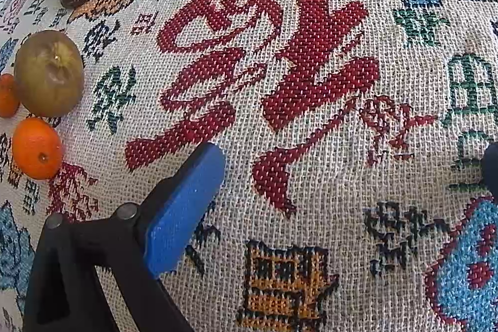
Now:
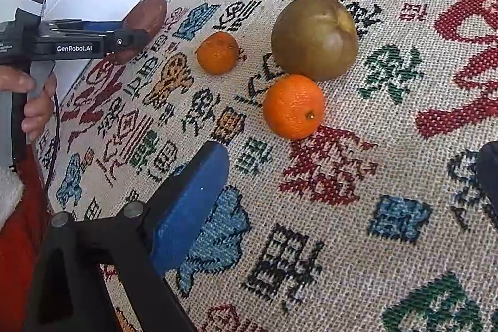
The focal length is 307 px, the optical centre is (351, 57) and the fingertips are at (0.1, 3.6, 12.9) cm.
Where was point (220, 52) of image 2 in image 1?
[2, 96]
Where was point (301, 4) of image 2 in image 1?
[23, 48]
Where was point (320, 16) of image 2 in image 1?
[34, 57]
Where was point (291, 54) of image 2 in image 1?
[23, 98]
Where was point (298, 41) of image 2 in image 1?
[22, 85]
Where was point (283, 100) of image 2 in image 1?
[19, 145]
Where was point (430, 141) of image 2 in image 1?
[133, 174]
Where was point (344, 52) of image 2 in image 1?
[59, 89]
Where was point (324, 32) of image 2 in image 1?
[39, 73]
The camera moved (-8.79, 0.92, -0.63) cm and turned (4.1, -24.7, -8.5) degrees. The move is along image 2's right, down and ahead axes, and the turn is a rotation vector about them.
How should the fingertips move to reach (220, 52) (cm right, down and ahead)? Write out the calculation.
Same point in image 1: (2, 96)
Lens distortion: too large to triangulate
Estimated depth ≈ 19.6 cm
Right of the camera ≈ -8.9 cm
Down from the camera ≈ -0.3 cm
Offset = (right, down, depth) − fingertips = (-8.9, -0.3, 19.6) − (0.1, 3.6, 12.9) = (-9.0, -3.9, 6.7) cm
Between the fingers? no
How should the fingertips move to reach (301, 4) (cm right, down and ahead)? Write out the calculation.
Same point in image 1: (23, 48)
Lens distortion: too large to triangulate
Estimated depth ≈ 15.6 cm
Right of the camera = (x − centre x) × depth ÷ focal length = (301 − 351) × 15.6 ÷ 307 = -2.5 cm
Down from the camera = (y − centre y) × depth ÷ focal length = (4 − 57) × 15.6 ÷ 307 = -2.7 cm
Offset = (right, down, depth) − fingertips = (-2.5, -2.7, 15.6) − (0.1, 3.6, 12.9) = (-2.6, -6.3, 2.7) cm
Between the fingers? no
